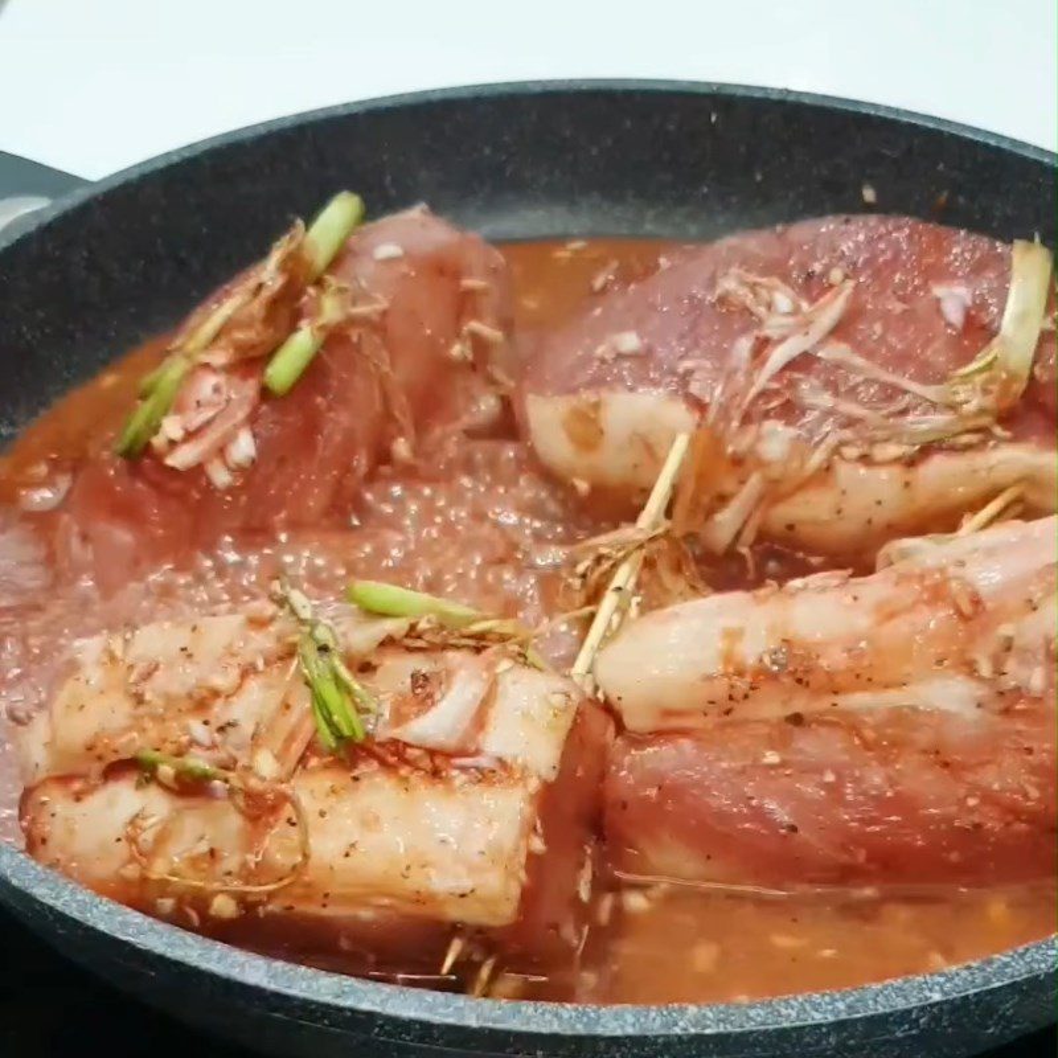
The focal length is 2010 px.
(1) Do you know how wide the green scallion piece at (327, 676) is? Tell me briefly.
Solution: To grasp the green scallion piece at (327, 676), the gripper must open about 1.0 cm.
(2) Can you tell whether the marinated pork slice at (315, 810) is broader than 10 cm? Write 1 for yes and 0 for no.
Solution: 0
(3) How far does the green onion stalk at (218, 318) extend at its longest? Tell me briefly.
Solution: Physically, the green onion stalk at (218, 318) is about 8.8 cm in length.
